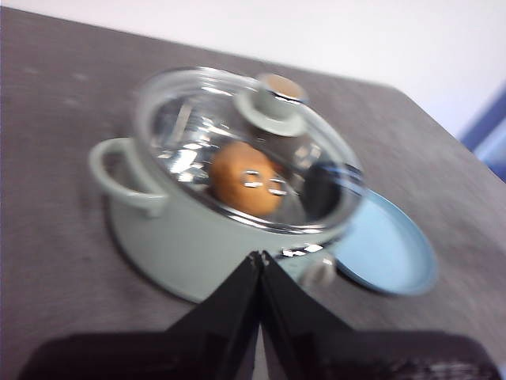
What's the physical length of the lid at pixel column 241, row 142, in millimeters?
236 mm

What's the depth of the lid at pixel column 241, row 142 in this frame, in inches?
16.2 in

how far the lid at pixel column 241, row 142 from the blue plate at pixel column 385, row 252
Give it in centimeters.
27.2 cm

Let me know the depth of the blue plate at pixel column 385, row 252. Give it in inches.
20.5 in

